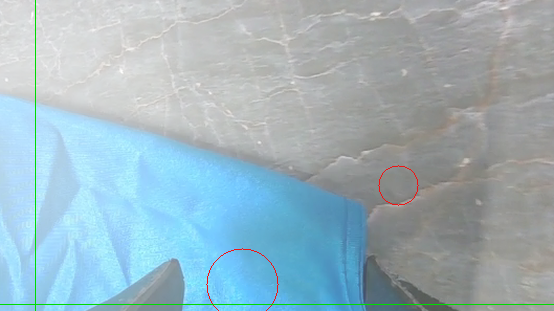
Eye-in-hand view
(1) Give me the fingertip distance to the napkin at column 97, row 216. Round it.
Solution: Approx. 8 centimeters.
